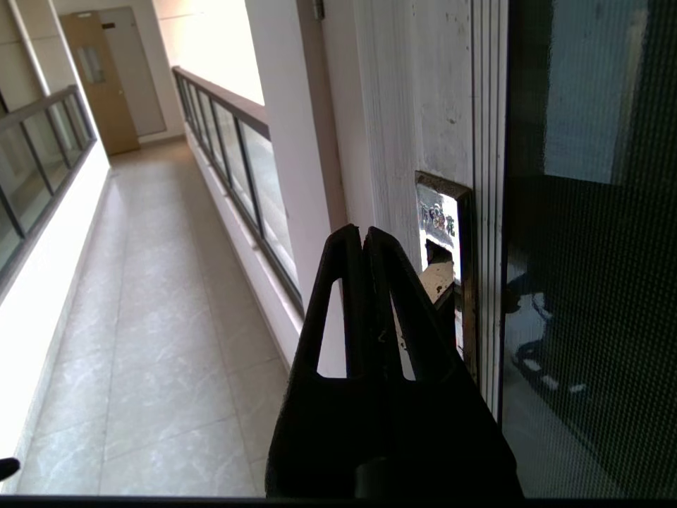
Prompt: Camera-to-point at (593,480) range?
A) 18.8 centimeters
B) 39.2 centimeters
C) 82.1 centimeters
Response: B

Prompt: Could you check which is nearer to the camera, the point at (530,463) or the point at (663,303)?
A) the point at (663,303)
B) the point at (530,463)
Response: A

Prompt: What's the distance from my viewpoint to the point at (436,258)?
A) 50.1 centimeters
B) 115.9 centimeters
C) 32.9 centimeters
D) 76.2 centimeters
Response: A

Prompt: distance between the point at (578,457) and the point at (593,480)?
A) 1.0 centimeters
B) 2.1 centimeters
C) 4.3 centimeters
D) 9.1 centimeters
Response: B

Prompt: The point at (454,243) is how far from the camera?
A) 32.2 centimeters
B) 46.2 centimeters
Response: B

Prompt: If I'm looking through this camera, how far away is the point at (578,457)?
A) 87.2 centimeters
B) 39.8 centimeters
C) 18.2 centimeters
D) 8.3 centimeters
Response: B

